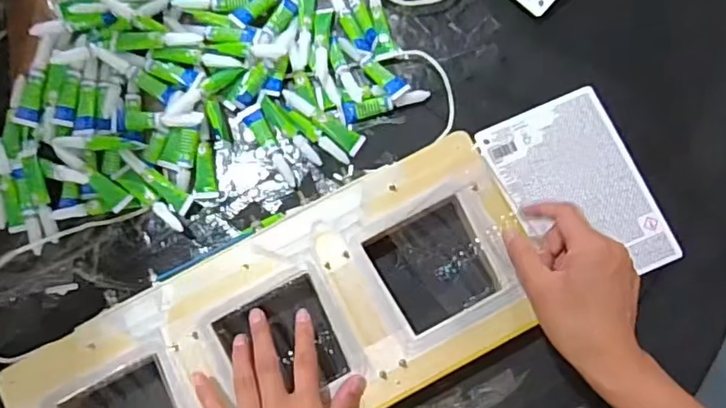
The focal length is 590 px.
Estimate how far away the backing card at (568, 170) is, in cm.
51.2
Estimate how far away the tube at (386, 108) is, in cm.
52.5
